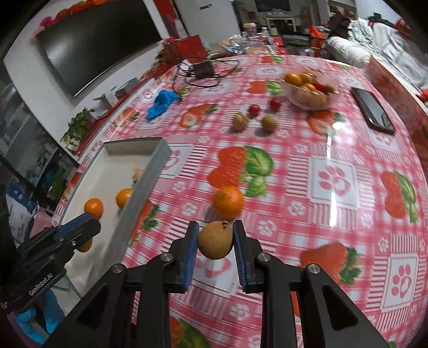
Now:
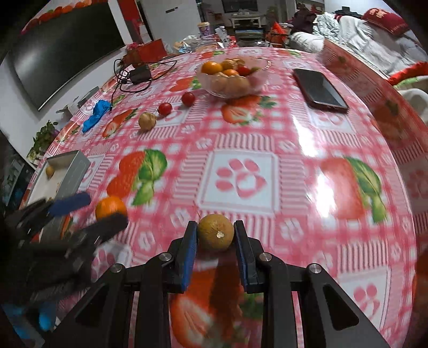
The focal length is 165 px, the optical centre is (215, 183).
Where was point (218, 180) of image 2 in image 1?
[321, 180]
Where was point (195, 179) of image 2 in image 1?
[303, 178]
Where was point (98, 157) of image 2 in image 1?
[182, 146]
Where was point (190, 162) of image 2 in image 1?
[294, 163]
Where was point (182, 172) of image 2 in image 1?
[289, 171]
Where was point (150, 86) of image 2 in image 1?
[220, 83]
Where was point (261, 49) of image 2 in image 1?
[316, 60]
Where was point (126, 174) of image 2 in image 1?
[229, 167]
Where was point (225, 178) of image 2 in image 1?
[325, 180]
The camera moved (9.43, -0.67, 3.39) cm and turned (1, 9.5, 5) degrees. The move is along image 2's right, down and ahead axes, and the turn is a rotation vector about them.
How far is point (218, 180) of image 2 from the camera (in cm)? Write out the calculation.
In image 1: (321, 180)
Lens distortion: too large to triangulate
Depth ≈ 15.8 cm
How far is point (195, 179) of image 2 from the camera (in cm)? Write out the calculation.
In image 1: (303, 178)
Lens distortion: too large to triangulate
Depth ≈ 16.4 cm
